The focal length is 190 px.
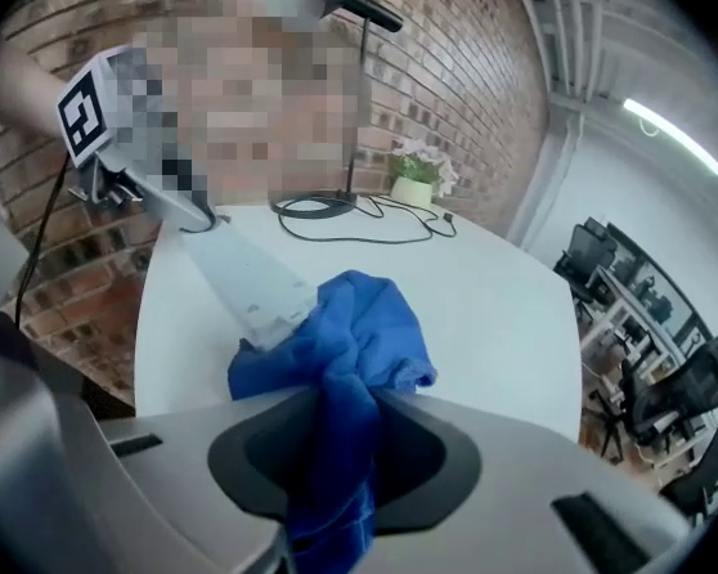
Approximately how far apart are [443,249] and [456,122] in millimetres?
710

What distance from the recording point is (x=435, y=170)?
0.491 meters

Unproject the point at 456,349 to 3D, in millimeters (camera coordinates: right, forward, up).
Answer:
(87, 159, -55)

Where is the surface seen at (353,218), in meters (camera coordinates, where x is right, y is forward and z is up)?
(-0.011, 0.369, 0.136)

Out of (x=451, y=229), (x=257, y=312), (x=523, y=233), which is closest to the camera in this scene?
(x=257, y=312)

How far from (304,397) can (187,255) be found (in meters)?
0.227

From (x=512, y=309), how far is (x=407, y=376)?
22.0cm

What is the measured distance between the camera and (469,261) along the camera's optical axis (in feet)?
1.043

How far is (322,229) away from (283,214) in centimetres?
8.6

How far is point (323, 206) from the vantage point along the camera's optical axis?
1.294 ft

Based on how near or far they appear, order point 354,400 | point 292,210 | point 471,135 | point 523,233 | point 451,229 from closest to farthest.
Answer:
point 354,400, point 292,210, point 451,229, point 471,135, point 523,233

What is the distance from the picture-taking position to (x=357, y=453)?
82mm

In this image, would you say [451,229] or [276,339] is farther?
[451,229]

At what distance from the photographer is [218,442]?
0.134ft

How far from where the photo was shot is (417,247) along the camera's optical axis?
0.314 meters

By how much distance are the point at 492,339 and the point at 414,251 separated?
172 mm

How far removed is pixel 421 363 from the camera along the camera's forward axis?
0.114m

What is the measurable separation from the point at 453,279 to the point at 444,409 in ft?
0.709

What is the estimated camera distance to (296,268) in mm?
206

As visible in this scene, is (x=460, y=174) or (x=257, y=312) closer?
(x=257, y=312)

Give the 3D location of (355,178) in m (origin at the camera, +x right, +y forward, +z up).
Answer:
(-0.006, 0.508, 0.310)

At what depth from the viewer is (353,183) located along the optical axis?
20.25 inches
